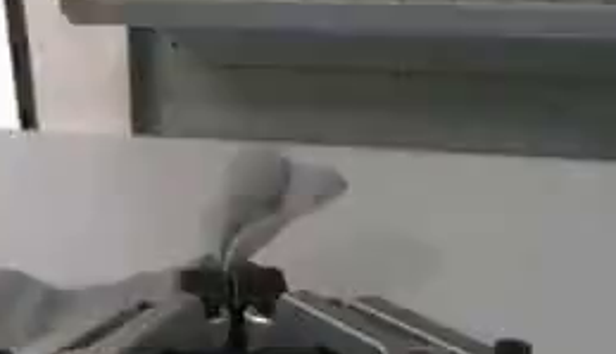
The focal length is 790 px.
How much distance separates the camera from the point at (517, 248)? About 34.0 cm
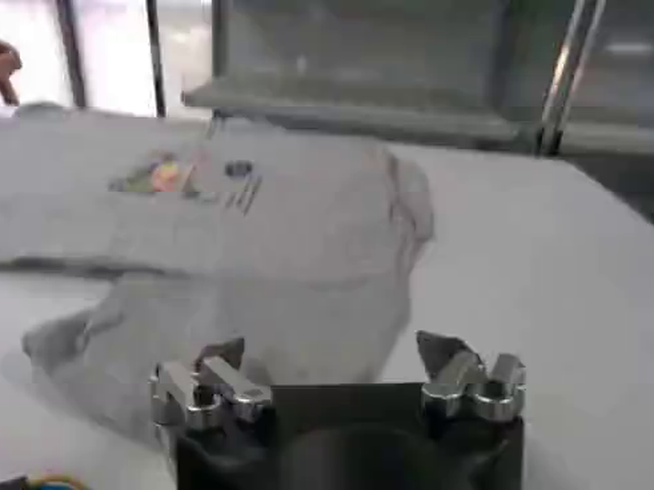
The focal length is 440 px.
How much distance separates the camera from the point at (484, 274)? About 35.4 cm
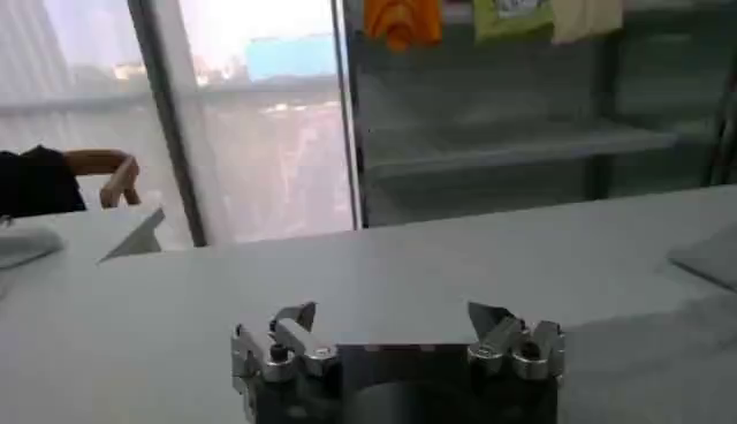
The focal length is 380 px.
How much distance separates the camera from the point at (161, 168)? About 157.4 cm
